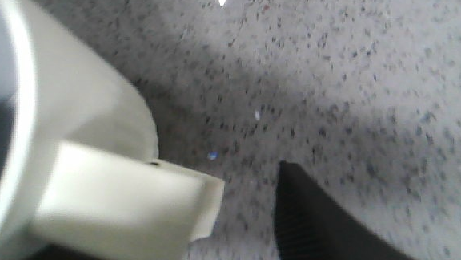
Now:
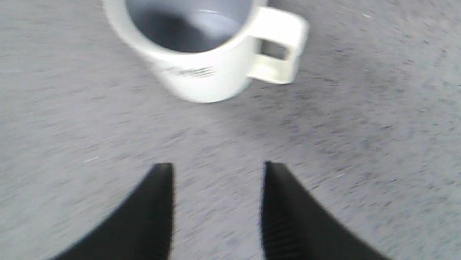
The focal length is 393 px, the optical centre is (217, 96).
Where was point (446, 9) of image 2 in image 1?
out of view
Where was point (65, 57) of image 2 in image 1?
out of view
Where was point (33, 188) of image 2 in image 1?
out of view
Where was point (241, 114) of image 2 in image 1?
out of view
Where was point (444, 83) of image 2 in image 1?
out of view
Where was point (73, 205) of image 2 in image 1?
out of view
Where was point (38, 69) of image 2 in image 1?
out of view
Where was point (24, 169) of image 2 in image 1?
out of view
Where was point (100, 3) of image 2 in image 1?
out of view
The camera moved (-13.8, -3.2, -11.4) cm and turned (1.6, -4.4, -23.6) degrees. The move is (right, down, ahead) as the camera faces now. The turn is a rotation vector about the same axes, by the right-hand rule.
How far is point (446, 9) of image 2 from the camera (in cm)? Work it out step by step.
Same point in image 1: out of view, so can't triangulate
Depth by eye ~ 30.9 cm
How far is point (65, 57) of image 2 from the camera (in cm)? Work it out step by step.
Same point in image 1: out of view, so can't triangulate
Depth by eye ~ 32.0 cm
